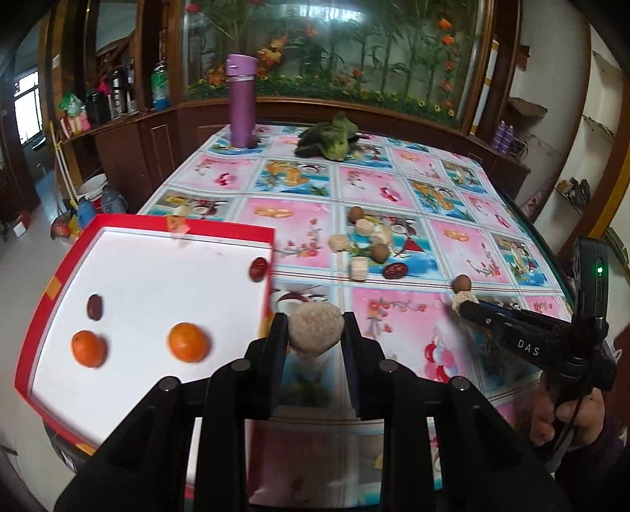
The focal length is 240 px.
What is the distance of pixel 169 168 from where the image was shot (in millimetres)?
1264

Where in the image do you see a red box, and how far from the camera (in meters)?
(221,232), 0.261 meters

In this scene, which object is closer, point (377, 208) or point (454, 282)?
point (454, 282)

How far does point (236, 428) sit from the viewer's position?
0.050 metres

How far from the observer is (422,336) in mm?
216

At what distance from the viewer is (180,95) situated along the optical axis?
1.014 meters

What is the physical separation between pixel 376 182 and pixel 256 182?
216mm

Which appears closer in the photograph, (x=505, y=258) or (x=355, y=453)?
(x=355, y=453)

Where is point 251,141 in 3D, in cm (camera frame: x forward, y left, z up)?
(49.2, 13.8, 26.7)

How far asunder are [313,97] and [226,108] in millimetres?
477

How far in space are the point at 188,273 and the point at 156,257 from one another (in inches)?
2.06

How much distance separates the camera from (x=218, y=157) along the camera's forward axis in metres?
0.448

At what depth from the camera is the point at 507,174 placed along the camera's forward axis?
1.158 m

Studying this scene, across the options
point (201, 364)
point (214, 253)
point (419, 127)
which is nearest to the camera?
point (201, 364)

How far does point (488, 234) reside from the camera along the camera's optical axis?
0.360 meters

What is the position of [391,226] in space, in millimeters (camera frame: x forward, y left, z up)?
(333, -113, 48)

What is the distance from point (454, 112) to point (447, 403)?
1.657 metres

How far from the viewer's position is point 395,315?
0.760ft
